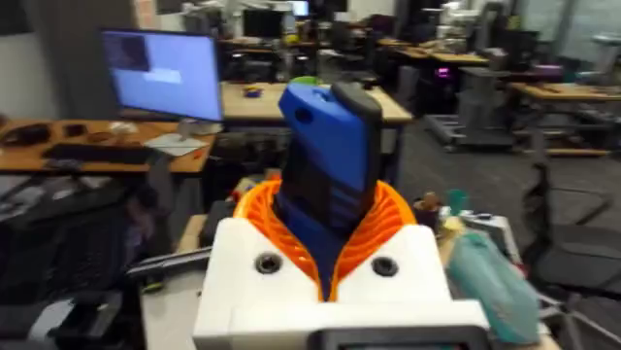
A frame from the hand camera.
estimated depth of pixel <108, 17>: 9.5 ft
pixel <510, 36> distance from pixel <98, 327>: 16.7 ft
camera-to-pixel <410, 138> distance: 14.6 ft
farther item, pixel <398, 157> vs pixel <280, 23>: pixel <280, 23>
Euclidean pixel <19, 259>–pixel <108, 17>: 9.0 ft
